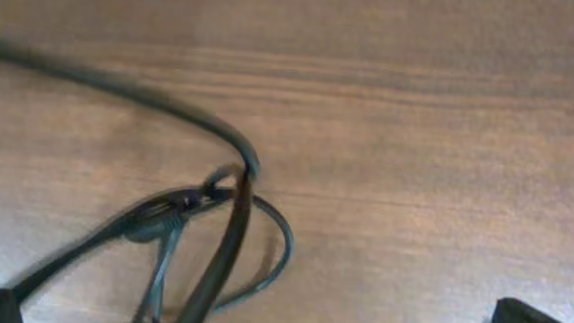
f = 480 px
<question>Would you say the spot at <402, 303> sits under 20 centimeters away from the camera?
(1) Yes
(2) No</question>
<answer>(2)</answer>
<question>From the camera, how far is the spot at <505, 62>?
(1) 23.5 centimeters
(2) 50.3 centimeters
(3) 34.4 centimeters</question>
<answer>(3)</answer>
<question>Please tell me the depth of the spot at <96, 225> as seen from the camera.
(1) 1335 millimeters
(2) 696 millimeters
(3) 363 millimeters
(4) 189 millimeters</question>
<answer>(3)</answer>
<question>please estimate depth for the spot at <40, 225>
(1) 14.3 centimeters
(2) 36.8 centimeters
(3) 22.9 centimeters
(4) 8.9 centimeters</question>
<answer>(2)</answer>
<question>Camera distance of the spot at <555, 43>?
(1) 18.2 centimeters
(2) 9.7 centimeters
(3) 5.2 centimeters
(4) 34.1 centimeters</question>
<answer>(4)</answer>
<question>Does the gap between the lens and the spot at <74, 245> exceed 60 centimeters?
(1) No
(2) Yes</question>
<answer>(1)</answer>
